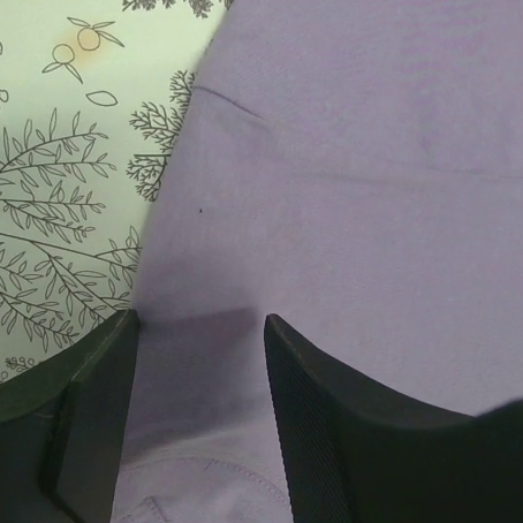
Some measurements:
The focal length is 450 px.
fingertip plane to the cloth @ [370, 188] (inches) ... 1.8
sideways alignment to the cloth @ [370, 188] (inches) ... right by 2.5
